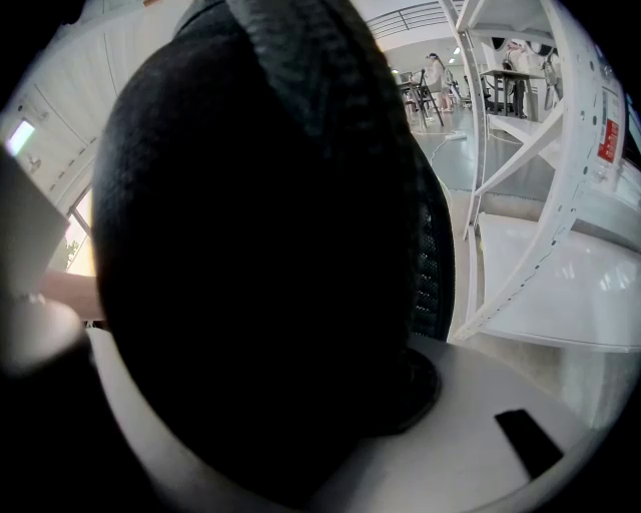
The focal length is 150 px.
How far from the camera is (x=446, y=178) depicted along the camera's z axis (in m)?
0.692

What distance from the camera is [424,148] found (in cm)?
110.0

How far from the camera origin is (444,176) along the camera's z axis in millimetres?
712

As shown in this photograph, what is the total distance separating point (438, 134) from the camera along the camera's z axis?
4.047 feet

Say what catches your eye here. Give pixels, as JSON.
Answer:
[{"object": "backpack", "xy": [250, 250]}]
